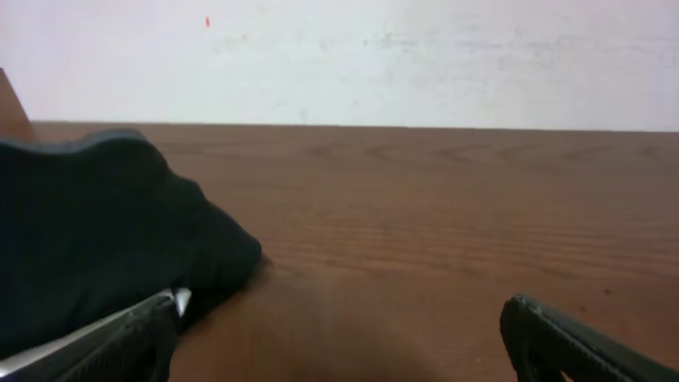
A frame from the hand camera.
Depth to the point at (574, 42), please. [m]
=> 0.532m, roughly.
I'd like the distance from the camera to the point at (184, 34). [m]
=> I'd estimate 0.532m.
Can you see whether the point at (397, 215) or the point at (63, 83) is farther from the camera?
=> The point at (63, 83) is further.
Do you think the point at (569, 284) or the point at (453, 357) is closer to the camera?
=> The point at (453, 357) is in front.
